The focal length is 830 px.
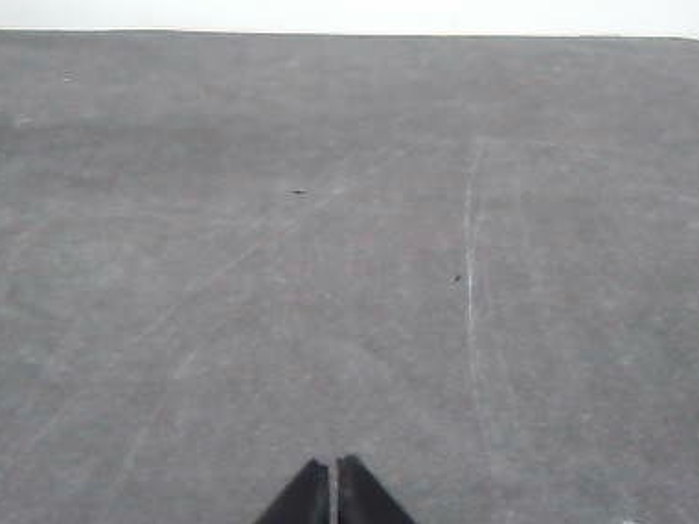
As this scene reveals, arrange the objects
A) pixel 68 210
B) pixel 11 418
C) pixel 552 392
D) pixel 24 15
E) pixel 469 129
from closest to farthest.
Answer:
pixel 11 418, pixel 552 392, pixel 68 210, pixel 469 129, pixel 24 15

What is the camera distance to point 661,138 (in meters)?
0.534

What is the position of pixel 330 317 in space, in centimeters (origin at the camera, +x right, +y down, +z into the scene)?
(-0.8, 2.4, 35.4)

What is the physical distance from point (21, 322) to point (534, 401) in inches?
8.23

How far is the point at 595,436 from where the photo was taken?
0.300m

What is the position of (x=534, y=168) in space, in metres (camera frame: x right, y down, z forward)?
(0.107, -0.054, 0.488)

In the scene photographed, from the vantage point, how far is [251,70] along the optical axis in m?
0.612

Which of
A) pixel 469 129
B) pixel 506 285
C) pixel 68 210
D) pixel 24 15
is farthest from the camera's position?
pixel 24 15

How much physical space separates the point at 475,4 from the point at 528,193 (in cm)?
28.6

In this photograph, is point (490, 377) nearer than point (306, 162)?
Yes

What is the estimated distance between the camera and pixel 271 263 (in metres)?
0.388

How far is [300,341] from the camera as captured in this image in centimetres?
33.9

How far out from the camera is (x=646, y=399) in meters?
0.318

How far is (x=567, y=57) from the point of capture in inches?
26.07

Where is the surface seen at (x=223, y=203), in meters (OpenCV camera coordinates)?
(-0.066, -0.031, 0.436)

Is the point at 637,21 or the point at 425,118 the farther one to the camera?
the point at 637,21

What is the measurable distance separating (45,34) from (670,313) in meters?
0.521

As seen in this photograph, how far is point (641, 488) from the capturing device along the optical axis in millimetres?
280

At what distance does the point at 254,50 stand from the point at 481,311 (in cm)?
36.5

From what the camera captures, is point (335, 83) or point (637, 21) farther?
point (637, 21)

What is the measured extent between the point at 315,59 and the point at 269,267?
298mm

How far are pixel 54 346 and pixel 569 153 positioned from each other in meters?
0.324

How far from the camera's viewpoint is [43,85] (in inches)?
22.40
